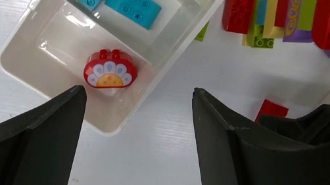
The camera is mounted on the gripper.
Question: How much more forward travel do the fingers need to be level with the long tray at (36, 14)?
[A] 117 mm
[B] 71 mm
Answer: [A]

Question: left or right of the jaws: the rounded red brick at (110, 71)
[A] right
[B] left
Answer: [B]

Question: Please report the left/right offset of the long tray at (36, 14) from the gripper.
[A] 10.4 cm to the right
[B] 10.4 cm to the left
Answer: [B]

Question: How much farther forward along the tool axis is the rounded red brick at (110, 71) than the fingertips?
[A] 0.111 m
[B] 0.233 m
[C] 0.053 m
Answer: [A]

